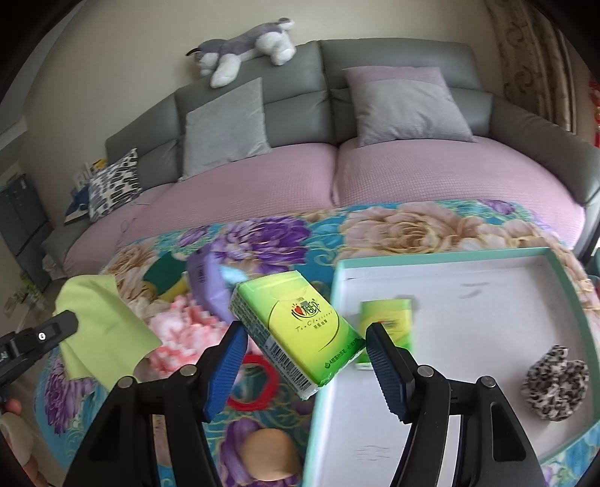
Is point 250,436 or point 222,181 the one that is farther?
point 222,181

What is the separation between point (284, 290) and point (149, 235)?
59.4 cm

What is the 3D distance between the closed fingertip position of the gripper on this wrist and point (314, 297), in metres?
0.023

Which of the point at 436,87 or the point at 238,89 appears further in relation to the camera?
the point at 238,89

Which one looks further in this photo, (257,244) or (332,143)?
(332,143)

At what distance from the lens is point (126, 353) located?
131mm

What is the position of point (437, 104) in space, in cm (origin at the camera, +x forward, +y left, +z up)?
(52.2, -43.4, 52.4)

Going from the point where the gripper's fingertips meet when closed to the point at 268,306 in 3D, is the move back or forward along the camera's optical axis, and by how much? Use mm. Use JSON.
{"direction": "back", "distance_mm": 23}

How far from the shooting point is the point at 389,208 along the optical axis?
35.8cm

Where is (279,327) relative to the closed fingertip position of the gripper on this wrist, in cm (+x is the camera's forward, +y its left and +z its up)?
(-3.0, 1.2, 0.8)

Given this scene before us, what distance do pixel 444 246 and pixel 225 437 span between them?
13.15 inches

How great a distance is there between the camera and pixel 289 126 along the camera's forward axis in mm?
790

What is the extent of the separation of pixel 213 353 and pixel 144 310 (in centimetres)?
23.6

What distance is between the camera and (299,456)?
139mm

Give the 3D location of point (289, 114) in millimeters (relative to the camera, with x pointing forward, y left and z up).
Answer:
(778, 58, 600)

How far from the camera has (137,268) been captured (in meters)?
0.391

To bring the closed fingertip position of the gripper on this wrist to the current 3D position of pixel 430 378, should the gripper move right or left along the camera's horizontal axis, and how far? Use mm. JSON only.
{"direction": "right", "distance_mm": 45}

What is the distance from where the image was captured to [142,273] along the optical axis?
372mm

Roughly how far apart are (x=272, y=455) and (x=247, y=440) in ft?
0.086

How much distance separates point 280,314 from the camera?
0.105m

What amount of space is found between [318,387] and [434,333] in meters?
0.152

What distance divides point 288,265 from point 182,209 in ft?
1.444

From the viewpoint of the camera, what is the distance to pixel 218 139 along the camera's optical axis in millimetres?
736

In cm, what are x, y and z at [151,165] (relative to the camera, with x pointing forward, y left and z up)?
(96.6, 82.7, 53.7)

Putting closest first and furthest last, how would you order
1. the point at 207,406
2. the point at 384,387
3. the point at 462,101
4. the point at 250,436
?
the point at 207,406 → the point at 384,387 → the point at 250,436 → the point at 462,101

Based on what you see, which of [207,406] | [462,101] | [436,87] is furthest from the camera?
[462,101]

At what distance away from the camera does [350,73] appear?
0.632 m
